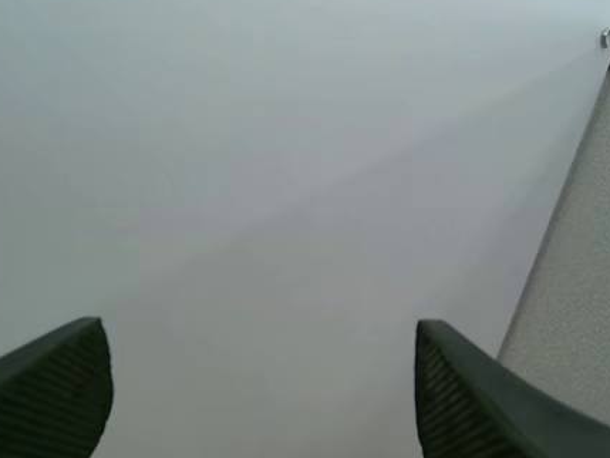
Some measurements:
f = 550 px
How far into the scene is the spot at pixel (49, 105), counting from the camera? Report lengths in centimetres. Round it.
33 centimetres

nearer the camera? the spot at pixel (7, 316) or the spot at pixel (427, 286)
the spot at pixel (7, 316)

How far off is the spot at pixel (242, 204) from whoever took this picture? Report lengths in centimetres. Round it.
40 centimetres

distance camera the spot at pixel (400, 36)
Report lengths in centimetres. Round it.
38 centimetres

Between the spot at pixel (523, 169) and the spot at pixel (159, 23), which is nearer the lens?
the spot at pixel (159, 23)

